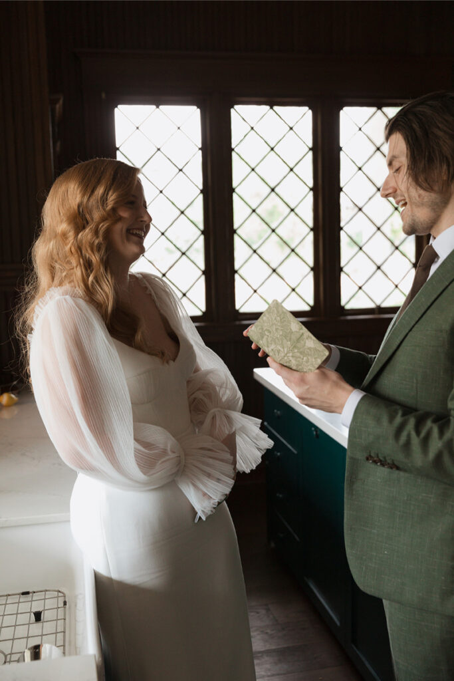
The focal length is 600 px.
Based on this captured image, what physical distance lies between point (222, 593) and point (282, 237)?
118 inches

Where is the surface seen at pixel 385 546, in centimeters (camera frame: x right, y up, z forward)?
(33, -43, 126)

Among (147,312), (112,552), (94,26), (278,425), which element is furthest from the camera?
(94,26)

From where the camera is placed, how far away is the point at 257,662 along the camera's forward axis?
2371mm

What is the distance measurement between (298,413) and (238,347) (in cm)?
146

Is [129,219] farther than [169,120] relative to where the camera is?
No

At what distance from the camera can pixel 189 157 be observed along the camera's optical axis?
13.1 ft

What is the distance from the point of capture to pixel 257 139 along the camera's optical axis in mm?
4070

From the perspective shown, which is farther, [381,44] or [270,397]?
[381,44]

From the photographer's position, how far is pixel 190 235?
409 centimetres

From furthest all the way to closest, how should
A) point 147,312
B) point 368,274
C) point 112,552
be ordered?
point 368,274 → point 147,312 → point 112,552

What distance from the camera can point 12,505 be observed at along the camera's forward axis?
1.60 m

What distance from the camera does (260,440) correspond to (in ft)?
6.04

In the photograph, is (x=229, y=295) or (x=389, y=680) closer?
(x=389, y=680)

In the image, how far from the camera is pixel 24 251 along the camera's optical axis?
3.08 metres

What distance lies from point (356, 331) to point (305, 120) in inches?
58.5

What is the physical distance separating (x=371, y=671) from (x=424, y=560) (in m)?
1.13

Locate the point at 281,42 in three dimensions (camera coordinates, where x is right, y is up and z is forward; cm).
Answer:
(35, 194, 393)

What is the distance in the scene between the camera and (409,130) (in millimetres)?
1284

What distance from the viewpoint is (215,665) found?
1537mm

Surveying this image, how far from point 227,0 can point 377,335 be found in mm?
2410

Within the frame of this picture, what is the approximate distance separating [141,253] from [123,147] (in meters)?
2.52

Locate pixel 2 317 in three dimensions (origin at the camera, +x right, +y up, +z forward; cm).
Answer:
(-116, 12, 311)
